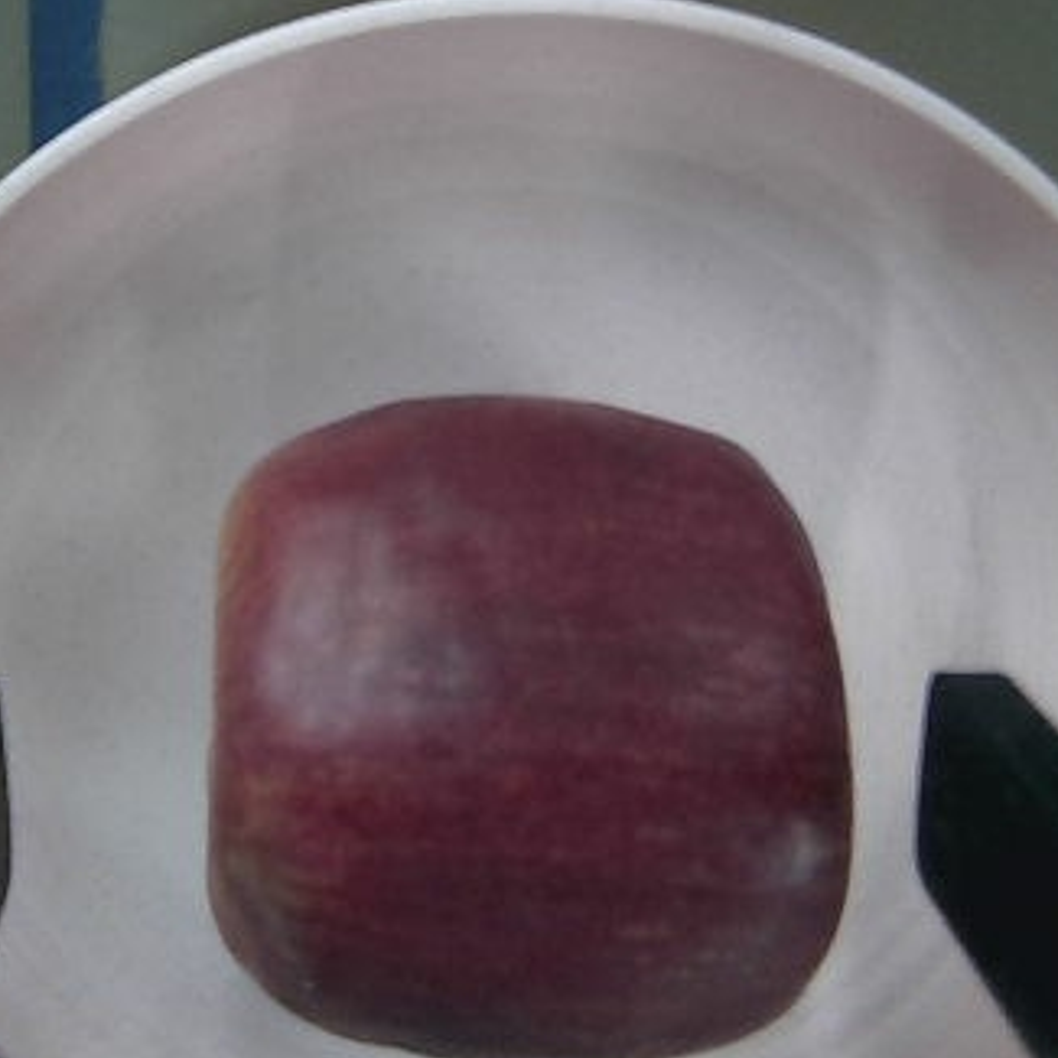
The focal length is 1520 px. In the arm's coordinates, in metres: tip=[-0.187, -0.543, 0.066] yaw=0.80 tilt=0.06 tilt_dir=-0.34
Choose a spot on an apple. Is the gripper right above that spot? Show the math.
Apple: at (529, 779)
Spot straight below the gripper: (458, 722)
Gap right in the picture ~ 0.006 m
Gap up in the picture ~ 0.003 m
Picture right, in the arm's axes = (cos(yaw), sin(yaw)) = (cos(0.80), sin(0.80)) = (0.697, 0.717)
Picture up, in the arm's axes = (-sin(yaw), cos(yaw)) = (-0.717, 0.697)
Move = gap right * picture right + gap up * picture up = 0.006 * (0.697, 0.717) + 0.003 * (-0.717, 0.697) = (0.002, 0.006) m
Target = tip + move = (-0.187, -0.543) + (0.002, 0.006) = (-0.185, -0.537) m
Length of the move = sqrt(0.002**2 + 0.006**2) = 0.006 m
Lined up (within 0.02 m)? 0.006 < 0.02, so yes
